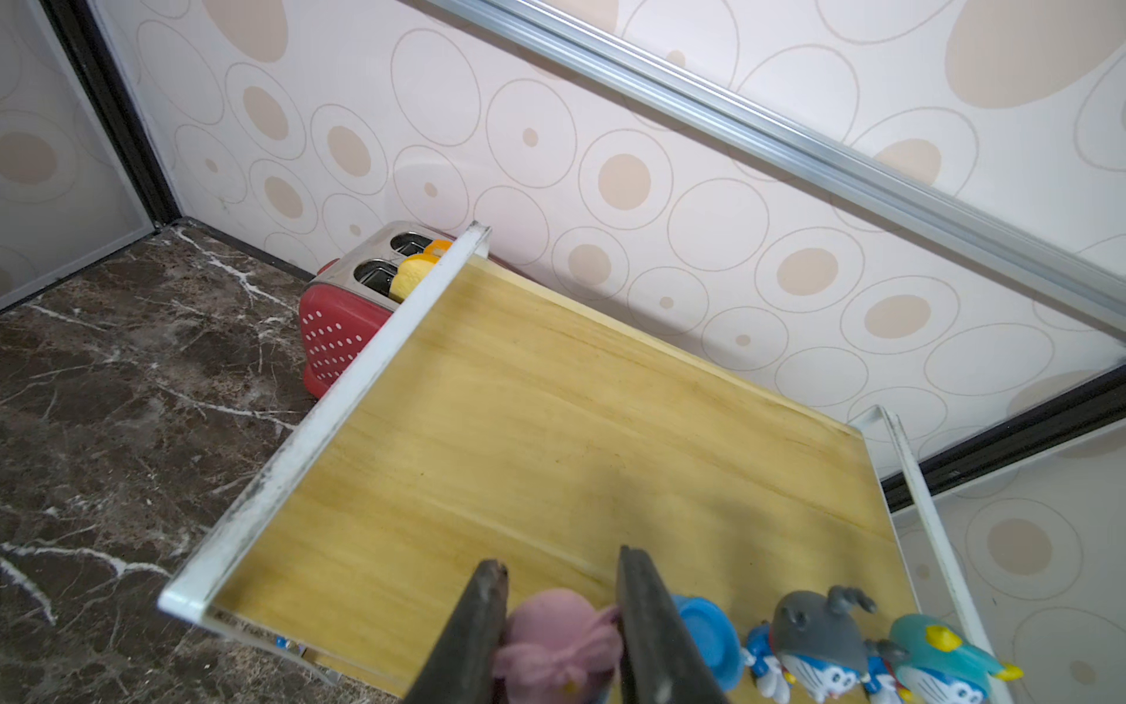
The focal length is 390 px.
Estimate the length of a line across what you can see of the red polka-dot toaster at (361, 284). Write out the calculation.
True size ≈ 18.4 cm
Edges: (305, 351), (414, 223)
Size in pixels = √((414 − 305)² + (351 − 223)²) = 168 px
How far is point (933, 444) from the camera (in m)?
0.535
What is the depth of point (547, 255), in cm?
52.2
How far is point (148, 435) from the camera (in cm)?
43.1
